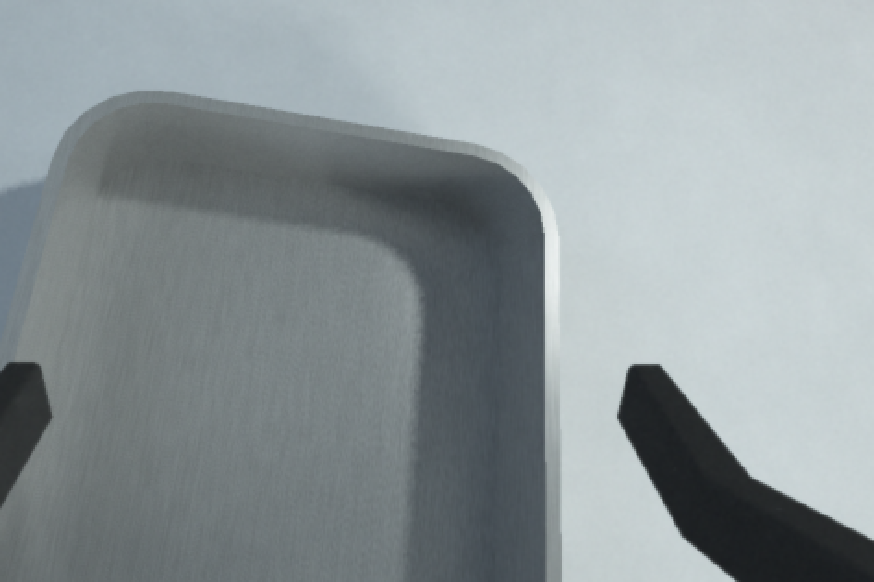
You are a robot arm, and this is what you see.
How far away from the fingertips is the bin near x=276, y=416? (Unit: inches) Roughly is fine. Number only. 11
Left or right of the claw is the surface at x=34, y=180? left
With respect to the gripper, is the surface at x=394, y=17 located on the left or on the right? right
